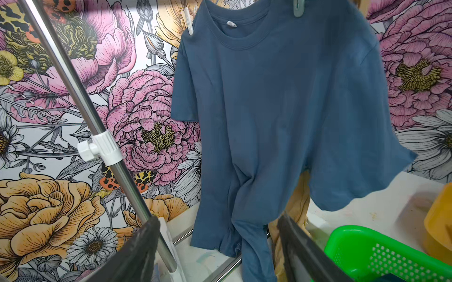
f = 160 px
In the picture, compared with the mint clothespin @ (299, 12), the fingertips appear lower.
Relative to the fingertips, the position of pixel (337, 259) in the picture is lower.
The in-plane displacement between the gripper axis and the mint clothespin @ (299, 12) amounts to 11.4 cm right and 13.6 cm up.
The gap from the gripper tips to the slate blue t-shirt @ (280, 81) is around 25.6 cm.
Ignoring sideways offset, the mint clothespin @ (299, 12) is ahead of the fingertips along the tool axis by 22.1 cm.
